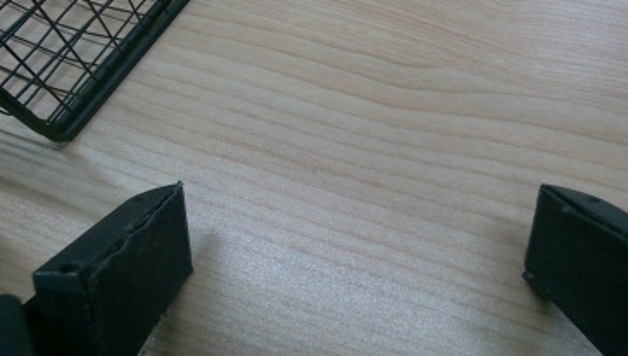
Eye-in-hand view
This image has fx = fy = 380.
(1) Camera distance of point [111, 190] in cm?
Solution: Approximately 11 cm.
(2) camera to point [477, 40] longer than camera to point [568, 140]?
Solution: yes
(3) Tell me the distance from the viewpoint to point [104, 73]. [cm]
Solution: It's 13 cm away.
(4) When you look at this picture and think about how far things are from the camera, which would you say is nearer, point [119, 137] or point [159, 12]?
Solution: That would be point [119, 137].
